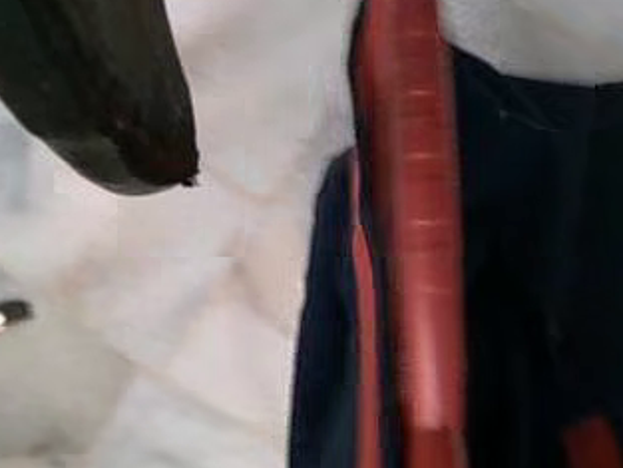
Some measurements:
| the surface at [92, 401] z-depth | 955mm |
| camera-to-surface at [198, 411] distance | 917mm |
| measured distance the surface at [198, 411] to the surface at [118, 351] | 113mm |
| the surface at [32, 429] → the surface at [146, 433] length | 153mm |
| the surface at [444, 447] distance from the surface at [92, 401] | 930mm |
| camera-to-surface at [96, 106] distance | 74mm |
| range to the surface at [146, 433] | 950mm |
